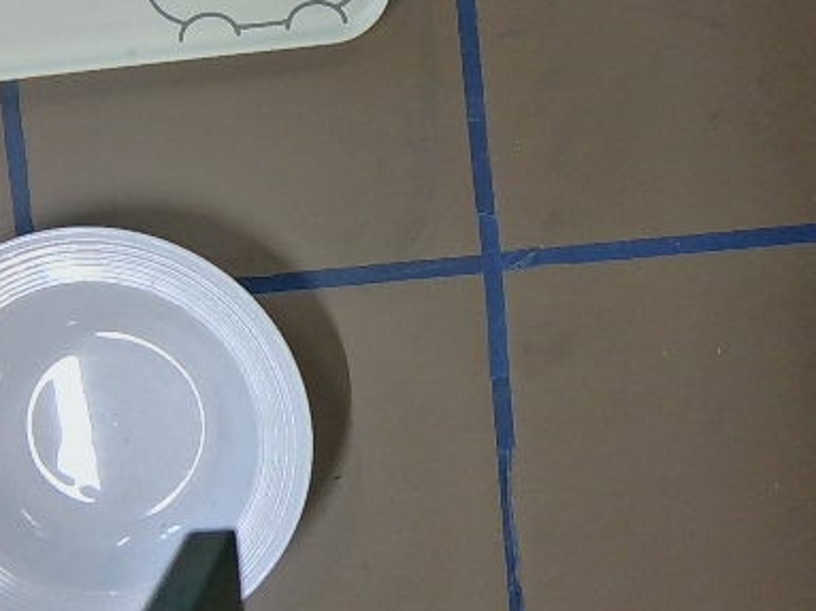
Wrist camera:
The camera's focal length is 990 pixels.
Prompt: left or right of the gripper, the plate near (90, 401)?
Response: left

Prompt: Teleop check — nudging the hand 8.1 in forward, would it still be short of the plate near (90, 401)?
Response: yep

